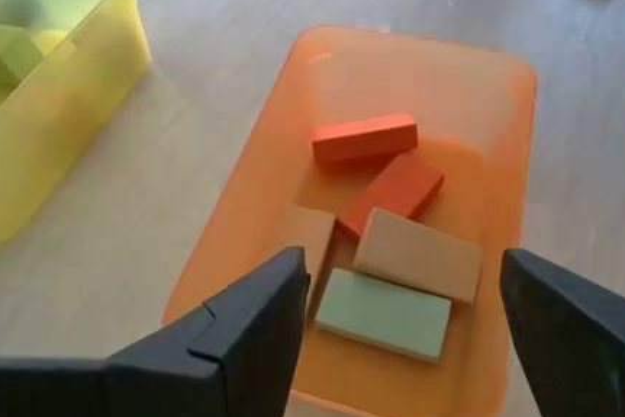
Could you tell me the width of the orange block seen at column 383, row 135? Use a full sentence.
Answer:
The real-world width of the orange block seen at column 383, row 135 is close to 0.8 inches.
Give the true size of the natural wood block seen at column 412, row 256 along its longest axis. Use a full sentence.
Answer:
The estimated length of the natural wood block seen at column 412, row 256 is 2.3 inches.
Depth comparison between the pale green block seen at column 393, row 317 and the orange tray: which is farther? Use a full sentence.
Answer:
Depth comparison of the pale green block seen at column 393, row 317 and the orange tray: the farther is the orange tray.
